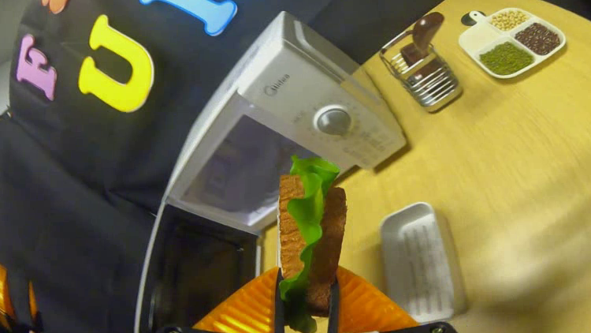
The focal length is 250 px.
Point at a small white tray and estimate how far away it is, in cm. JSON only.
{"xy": [419, 256], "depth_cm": 26.0}
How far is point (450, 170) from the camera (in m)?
0.29
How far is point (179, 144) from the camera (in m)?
0.74
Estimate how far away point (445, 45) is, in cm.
36.7
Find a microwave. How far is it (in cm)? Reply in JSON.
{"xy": [297, 103], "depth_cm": 27.9}
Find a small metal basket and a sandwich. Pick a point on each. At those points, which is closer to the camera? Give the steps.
Small metal basket: pixel (426, 78), depth: about 30.2 cm
Sandwich: pixel (311, 202), depth: about 12.0 cm
Comparison: 12.0 < 30.2
Answer: sandwich
